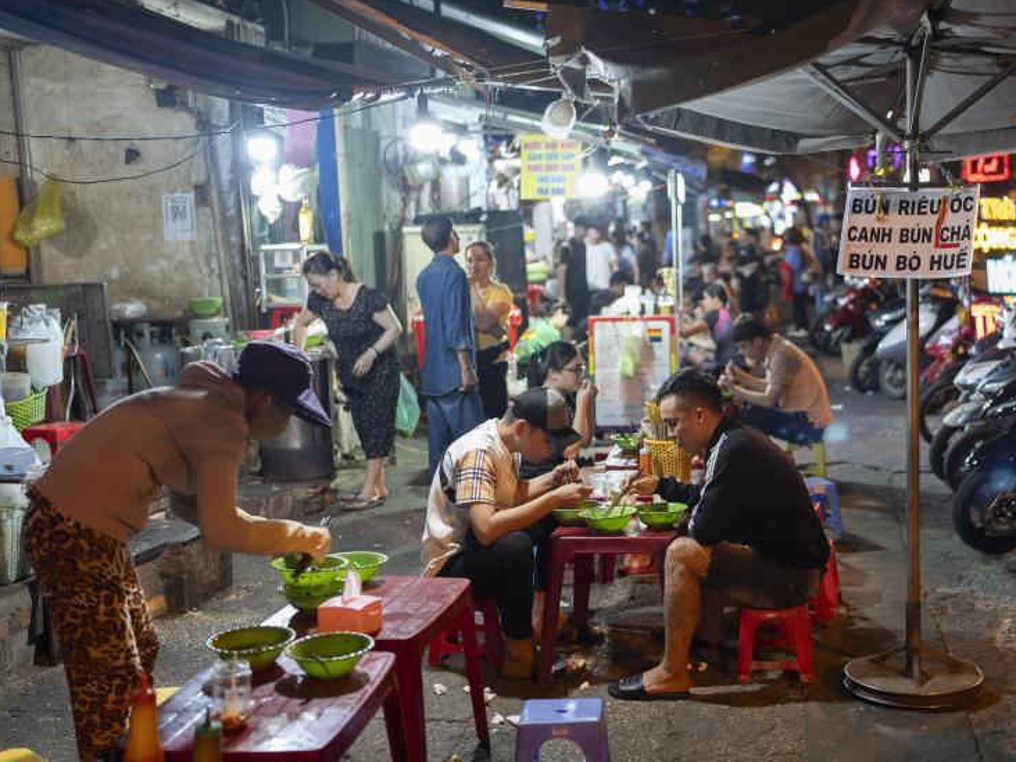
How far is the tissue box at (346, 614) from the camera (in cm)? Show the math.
Edge pixels: (317, 611), (383, 615)
Real span ~ 22.8 cm
Span in pixels = sqrt((383 - 317)**2 + (615 - 611)**2) = 66 px
Focal length ~ 1190 px
Distance from the camera = focal length * real span / span in pixels = 1190 * 22.8 / 66 = 411.1 cm
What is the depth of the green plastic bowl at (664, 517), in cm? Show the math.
Edge pixels: (637, 517), (687, 510)
Real span ~ 24.8 cm
Span in pixels = sqrt((687 - 637)**2 + (517 - 510)**2) = 50 px
Distance from the camera = focal length * real span / span in pixels = 1190 * 24.8 / 50 = 590.2 cm
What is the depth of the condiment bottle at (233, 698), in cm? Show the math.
Edge pixels: (231, 656), (230, 732)
Real span ~ 21.4 cm
Span in pixels = sqrt((231 - 230)**2 + (732 - 656)**2) = 76 px
Distance from the camera = focal length * real span / span in pixels = 1190 * 21.4 / 76 = 335.1 cm
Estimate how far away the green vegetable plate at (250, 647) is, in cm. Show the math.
Edge pixels: (207, 645), (295, 635)
Real span ~ 29.0 cm
Span in pixels = sqrt((295 - 207)**2 + (645 - 635)**2) = 89 px
Distance from the camera = focal length * real span / span in pixels = 1190 * 29.0 / 89 = 387.8 cm
